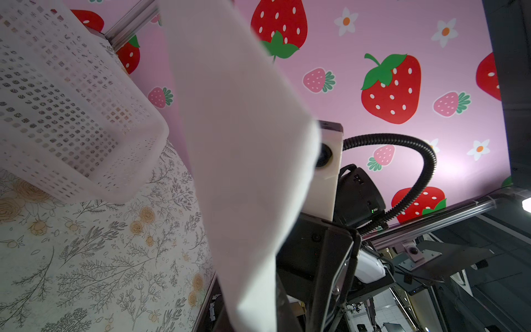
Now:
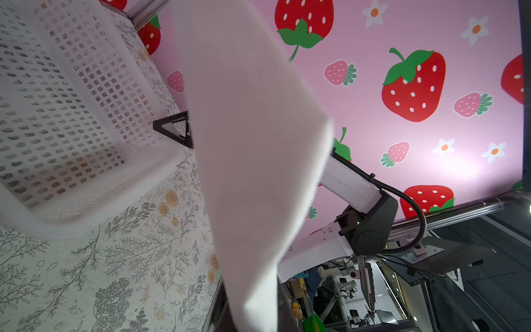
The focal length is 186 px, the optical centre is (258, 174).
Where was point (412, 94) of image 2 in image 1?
[391, 97]
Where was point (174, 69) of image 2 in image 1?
[155, 86]
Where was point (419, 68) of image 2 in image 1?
[395, 71]
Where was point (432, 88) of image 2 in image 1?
[410, 90]
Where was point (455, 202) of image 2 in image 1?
[447, 203]
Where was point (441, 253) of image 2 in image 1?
[438, 257]
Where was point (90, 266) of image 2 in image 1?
[37, 297]
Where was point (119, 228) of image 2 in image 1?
[78, 251]
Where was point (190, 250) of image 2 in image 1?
[168, 271]
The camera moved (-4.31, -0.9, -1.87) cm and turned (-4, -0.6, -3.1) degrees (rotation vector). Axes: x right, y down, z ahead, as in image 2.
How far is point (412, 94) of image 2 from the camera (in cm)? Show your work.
In image 1: (391, 97)
Lens distortion: small, but non-square pixels can throw off triangulation
Depth ≈ 55.6 cm
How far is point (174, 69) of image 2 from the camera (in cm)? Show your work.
In image 1: (155, 86)
Lens distortion: small, but non-square pixels can throw off triangulation
Depth ≈ 63.2 cm
